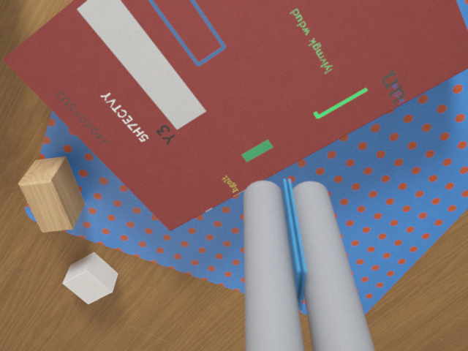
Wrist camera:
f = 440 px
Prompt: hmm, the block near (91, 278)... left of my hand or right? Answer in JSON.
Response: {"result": "left"}

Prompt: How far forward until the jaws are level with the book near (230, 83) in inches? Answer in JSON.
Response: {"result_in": 4.0}

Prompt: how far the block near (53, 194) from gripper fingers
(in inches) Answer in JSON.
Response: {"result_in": 7.0}

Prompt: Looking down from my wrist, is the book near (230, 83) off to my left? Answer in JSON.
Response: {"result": true}

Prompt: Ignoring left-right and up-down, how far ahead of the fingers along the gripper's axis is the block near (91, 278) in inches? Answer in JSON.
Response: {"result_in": 4.7}

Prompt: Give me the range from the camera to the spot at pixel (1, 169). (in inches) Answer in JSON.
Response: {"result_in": 10.9}

